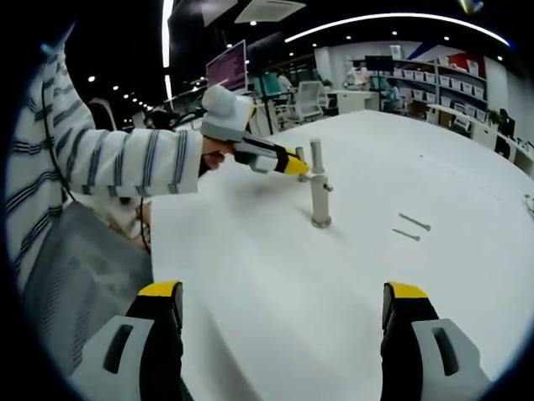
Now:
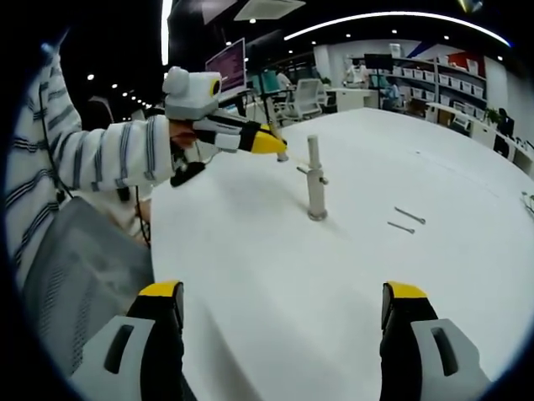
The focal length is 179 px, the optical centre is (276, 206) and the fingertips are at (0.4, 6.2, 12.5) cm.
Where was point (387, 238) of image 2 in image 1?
[391, 245]
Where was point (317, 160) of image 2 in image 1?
[320, 165]
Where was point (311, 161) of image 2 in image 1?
[314, 166]
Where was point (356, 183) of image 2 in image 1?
[360, 188]
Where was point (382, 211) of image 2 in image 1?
[386, 217]
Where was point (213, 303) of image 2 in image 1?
[213, 304]
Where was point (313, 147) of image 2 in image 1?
[316, 152]
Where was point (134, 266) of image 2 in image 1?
[134, 270]
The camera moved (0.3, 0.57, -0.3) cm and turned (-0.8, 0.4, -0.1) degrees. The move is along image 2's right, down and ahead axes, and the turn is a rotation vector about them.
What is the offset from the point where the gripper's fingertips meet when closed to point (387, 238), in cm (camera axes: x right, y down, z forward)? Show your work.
Same point in image 1: (391, 245)
Lens distortion: too large to triangulate
Estimated depth ≈ 18.1 cm
Right of the camera ≈ 13.1 cm
Down from the camera ≈ 3.9 cm
Offset = (right, down, depth) - fingertips = (13.1, 3.9, 18.1) - (0.4, 6.2, 12.5) = (12.7, -2.3, 5.6) cm
Would closing now pinch that exact spot? no
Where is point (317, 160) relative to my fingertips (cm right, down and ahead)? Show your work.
Same point in image 1: (320, 165)
Lens distortion: small
Corrected for the turn = (320, 165) rotated by (0.8, -0.4, 0.1) degrees = (319, 163)
Shift in y = 163 - 160 = 3 px, too small to triangulate
Estimated depth ≈ 33.3 cm
Right of the camera ≈ 7.9 cm
Down from the camera ≈ -8.9 cm
Offset = (right, down, depth) - fingertips = (7.9, -8.9, 33.3) - (0.4, 6.2, 12.5) = (7.5, -15.1, 20.8) cm
Would closing now pinch that exact spot? no
